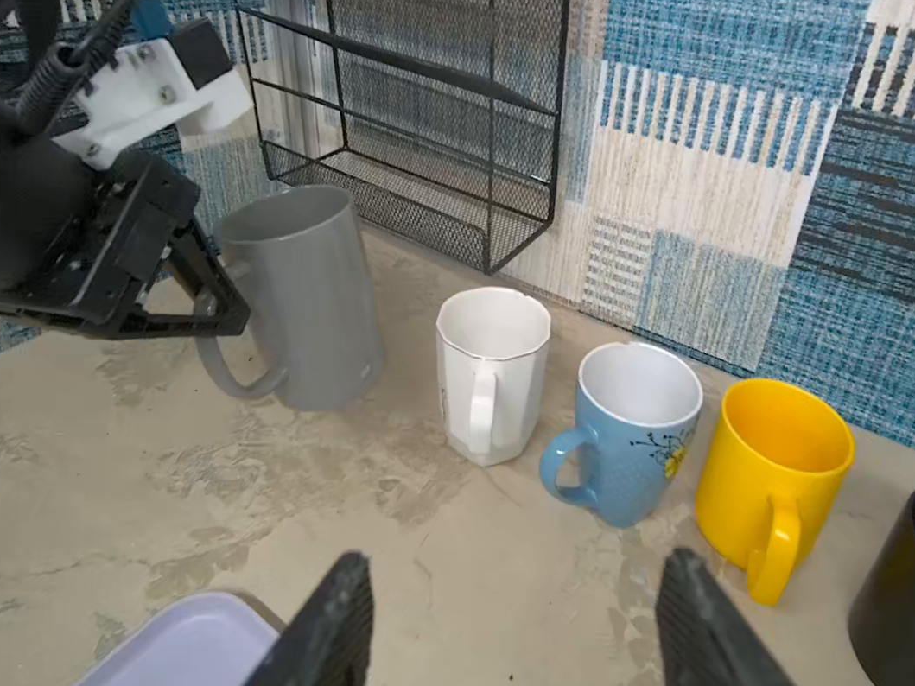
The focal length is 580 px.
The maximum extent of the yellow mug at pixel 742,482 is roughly 11.9 cm.
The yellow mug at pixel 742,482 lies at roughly 36.7 cm from the camera.
